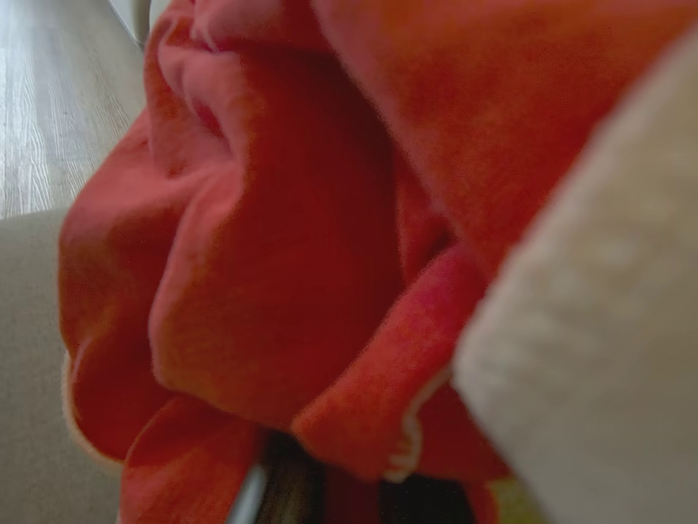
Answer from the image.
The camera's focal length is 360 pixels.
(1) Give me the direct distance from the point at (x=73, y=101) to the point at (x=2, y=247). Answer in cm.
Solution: approx. 112.3 centimeters
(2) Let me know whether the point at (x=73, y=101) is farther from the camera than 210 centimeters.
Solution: no
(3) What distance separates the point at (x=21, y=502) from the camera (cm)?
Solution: approx. 13.7 centimeters
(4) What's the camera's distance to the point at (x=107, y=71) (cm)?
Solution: approx. 123.6 centimeters
